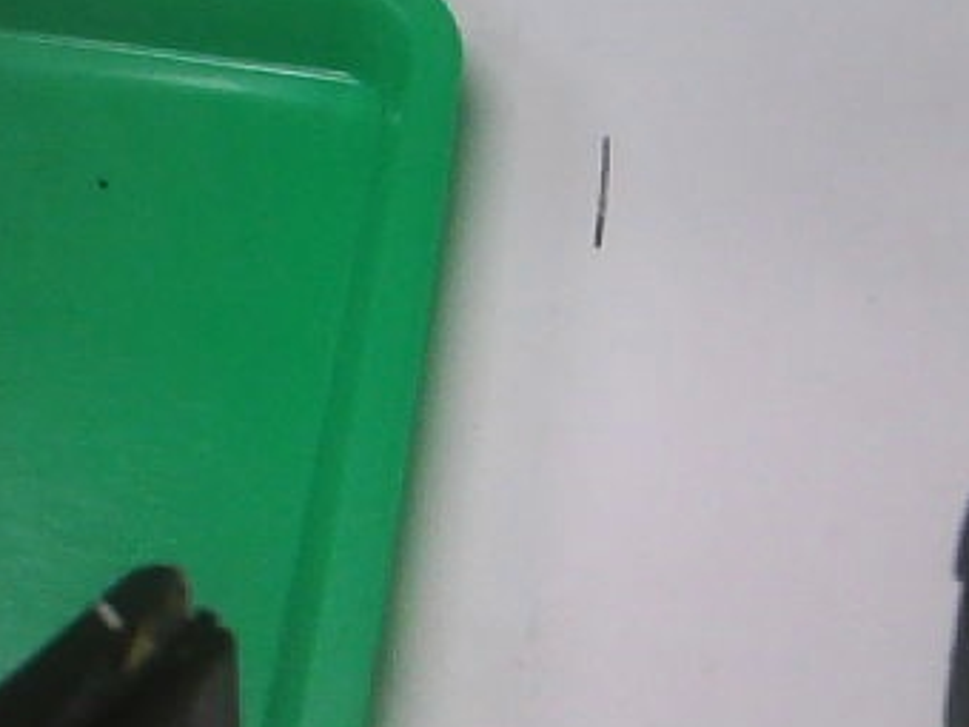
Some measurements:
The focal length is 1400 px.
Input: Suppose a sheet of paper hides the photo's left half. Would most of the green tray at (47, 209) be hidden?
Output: Yes
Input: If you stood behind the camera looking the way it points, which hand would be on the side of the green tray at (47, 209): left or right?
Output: Left
